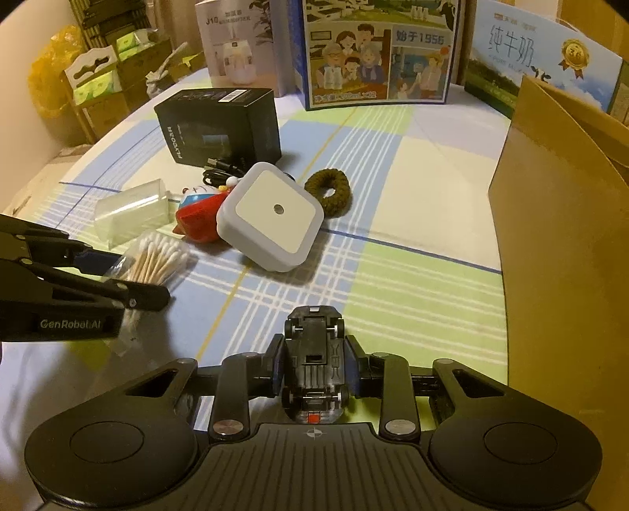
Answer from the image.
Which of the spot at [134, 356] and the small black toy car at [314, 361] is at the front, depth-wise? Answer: The small black toy car at [314, 361].
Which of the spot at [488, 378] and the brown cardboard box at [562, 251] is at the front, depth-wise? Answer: The spot at [488, 378].
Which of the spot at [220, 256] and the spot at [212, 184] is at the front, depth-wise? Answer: The spot at [220, 256].
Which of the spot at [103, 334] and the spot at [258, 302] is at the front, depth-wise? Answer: The spot at [103, 334].
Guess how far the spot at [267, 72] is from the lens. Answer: 36 centimetres.
